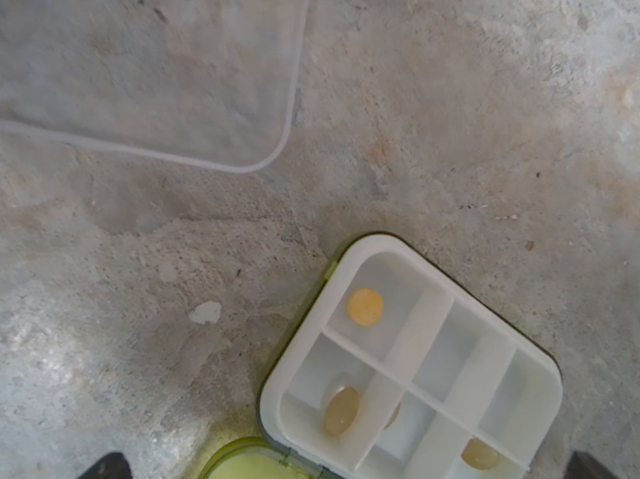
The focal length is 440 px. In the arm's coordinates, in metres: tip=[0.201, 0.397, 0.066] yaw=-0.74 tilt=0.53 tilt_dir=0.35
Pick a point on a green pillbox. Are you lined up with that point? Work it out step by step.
Green pillbox: pixel (414, 396)
Going straight down, the gripper lands at: (301, 384)
Gap right in the picture: about 0.041 m
Gap up in the picture: about -0.008 m
Picture right, in the arm's axes = (cos(yaw), sin(yaw)) = (cos(-0.74), sin(-0.74)) = (0.738, -0.674)
Picture up, in the arm's axes = (-sin(yaw), cos(yaw)) = (0.674, 0.738)
Move = gap right * picture right + gap up * picture up = 0.041 * (0.738, -0.674) + (-0.008) * (0.674, 0.738) = (0.025, -0.034) m
New position = tip + move = (0.201, 0.397) + (0.025, -0.034) = (0.226, 0.363) m
Distance to move = sqrt(0.025^2 + (-0.034)^2) = 0.042 m
Lined up (within 0.02 m)? 0.042 >= 0.02, so no
